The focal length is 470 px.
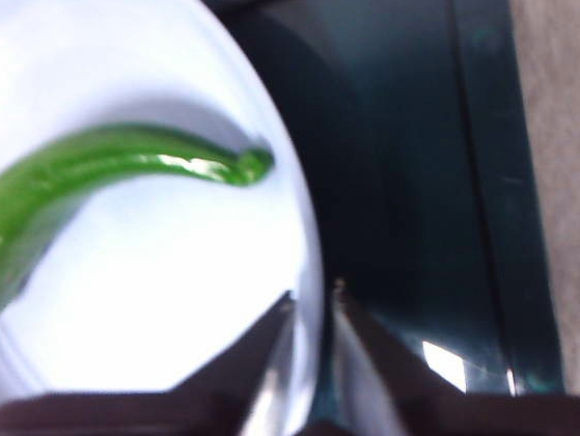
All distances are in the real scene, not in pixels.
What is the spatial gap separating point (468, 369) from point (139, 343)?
11.4 centimetres

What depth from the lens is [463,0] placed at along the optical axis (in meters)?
0.115

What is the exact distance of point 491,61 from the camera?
0.114m

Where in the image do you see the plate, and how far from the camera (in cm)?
(183, 305), 16.2 cm

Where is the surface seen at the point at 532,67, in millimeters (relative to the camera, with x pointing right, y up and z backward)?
(61, 37, -114)

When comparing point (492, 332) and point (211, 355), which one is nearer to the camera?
point (492, 332)

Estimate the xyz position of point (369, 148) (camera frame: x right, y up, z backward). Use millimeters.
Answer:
(23, 20, -133)

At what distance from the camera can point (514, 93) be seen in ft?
0.369

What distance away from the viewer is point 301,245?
128 mm

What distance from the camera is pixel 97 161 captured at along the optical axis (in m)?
0.140

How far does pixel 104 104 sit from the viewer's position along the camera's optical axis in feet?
0.532

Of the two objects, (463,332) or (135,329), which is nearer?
(463,332)

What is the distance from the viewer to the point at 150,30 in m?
0.144

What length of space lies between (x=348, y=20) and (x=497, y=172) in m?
0.059

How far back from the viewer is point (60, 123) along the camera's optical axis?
0.174 m

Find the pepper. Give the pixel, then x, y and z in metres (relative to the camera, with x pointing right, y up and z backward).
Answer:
[79,187], at (-0.065, 0.009, -0.148)

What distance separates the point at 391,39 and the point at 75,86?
0.110m

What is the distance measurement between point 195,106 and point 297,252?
5.4 cm

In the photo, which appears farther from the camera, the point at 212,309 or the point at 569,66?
the point at 212,309
